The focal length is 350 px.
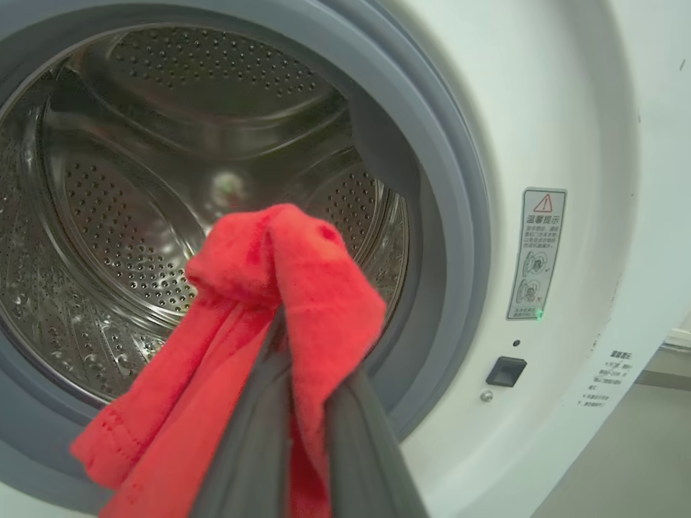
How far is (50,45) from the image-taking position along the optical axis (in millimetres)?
159

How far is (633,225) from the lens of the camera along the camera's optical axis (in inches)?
8.14

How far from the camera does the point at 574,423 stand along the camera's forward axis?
26.5 centimetres

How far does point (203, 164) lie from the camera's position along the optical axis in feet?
1.626

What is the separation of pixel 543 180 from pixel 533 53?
64 mm

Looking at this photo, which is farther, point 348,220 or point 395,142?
point 348,220

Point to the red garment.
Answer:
(278, 267)

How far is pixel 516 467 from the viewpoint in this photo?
0.884 ft

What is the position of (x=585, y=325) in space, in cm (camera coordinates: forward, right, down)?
(23.7, 15.5, 4.4)

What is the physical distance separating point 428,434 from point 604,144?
0.215m

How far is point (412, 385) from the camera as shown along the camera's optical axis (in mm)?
235

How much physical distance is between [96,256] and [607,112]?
0.604 meters

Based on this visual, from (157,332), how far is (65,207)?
0.230 metres

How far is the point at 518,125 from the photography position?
188 mm

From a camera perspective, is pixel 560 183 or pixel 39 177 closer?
pixel 560 183

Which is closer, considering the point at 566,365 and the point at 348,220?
the point at 566,365

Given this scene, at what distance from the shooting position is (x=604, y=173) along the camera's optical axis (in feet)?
0.659

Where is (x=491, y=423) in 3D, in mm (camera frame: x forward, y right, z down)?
(271, 112, 126)

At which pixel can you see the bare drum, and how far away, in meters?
(133, 180), 0.488 meters
